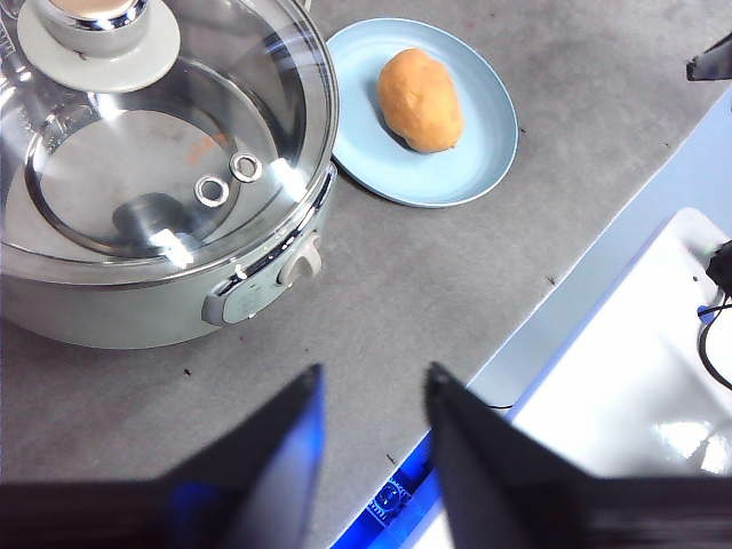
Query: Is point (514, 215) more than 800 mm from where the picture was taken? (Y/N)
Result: N
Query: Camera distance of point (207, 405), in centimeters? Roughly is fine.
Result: Close to 36 cm.
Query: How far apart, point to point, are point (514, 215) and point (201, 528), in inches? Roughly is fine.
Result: 18 in or so.
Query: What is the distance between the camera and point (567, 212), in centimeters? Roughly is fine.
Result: Approximately 51 cm.
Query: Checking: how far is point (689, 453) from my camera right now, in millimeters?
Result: Close to 442 mm.
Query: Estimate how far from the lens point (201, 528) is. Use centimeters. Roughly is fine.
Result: Roughly 6 cm from the viewpoint.
